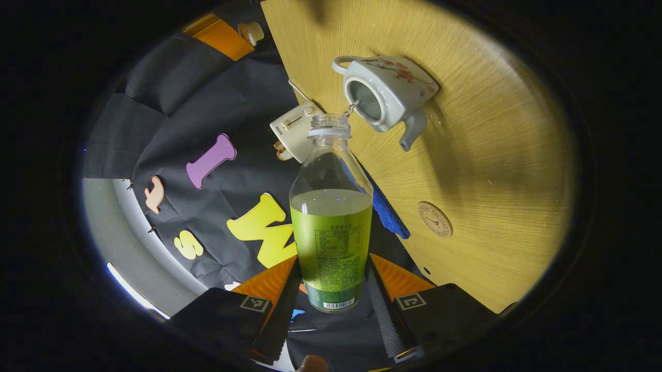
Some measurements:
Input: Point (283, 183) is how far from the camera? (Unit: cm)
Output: around 62.4 cm
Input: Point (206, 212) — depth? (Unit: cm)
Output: around 64.5 cm
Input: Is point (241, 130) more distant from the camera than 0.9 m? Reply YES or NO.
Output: NO
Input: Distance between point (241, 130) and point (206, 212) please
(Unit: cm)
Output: around 47.8 cm
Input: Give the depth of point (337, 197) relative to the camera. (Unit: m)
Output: around 0.095 m
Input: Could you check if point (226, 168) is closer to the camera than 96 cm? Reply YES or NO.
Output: YES
